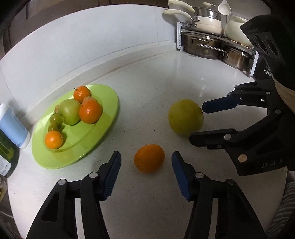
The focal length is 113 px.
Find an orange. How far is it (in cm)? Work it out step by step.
Position in the image: (148, 158)
Edges: (136, 167), (162, 149)
Apparent size = √((162 − 136)² + (167 − 149)²) = 32 px
Actual size ≈ 3.5 cm
Depth = focal length × actual size ÷ apparent size = 113 × 3.5 ÷ 32 = 12.4 cm
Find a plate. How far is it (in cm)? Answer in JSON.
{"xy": [101, 134], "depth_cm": 14.9}
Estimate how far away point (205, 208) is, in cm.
4.3
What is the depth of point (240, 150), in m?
0.061
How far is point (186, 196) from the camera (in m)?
0.063
